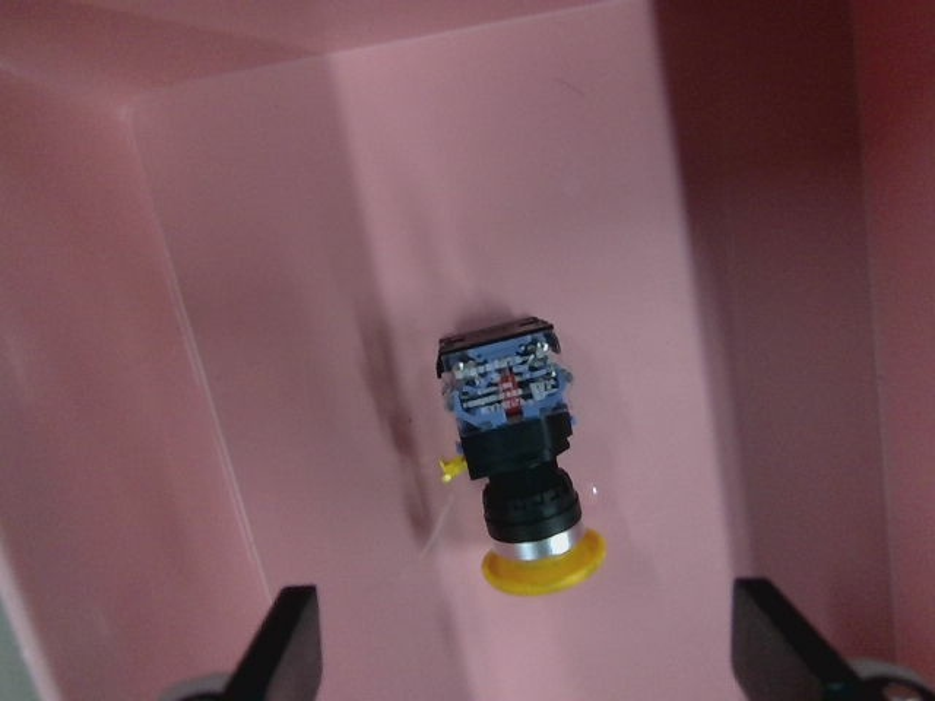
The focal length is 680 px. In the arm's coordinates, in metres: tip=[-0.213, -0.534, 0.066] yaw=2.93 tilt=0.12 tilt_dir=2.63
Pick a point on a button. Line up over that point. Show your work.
Button: at (519, 444)
Spot straight below the gripper: (498, 536)
Offset right in the picture ≈ 0.006 m
Offset up in the picture ≈ 0.028 m
Picture right, in the arm's axes = (cos(yaw), sin(yaw)) = (cos(2.93), sin(2.93)) = (-0.978, 0.210)
Picture up, in the arm's axes = (-sin(yaw), cos(yaw)) = (-0.210, -0.978)
Move = offset right × picture right + offset up × picture up = 0.006 × (-0.978, 0.210) + 0.028 × (-0.210, -0.978) = (-0.012, -0.026) m
Goal = tip + move = (-0.213, -0.534) + (-0.012, -0.026) = (-0.225, -0.560) m
Length of the move = √((-0.012)² + (-0.026)²) = 0.029 m
Lined up already (within 0.02 m)? 0.029 ≥ 0.02, so no
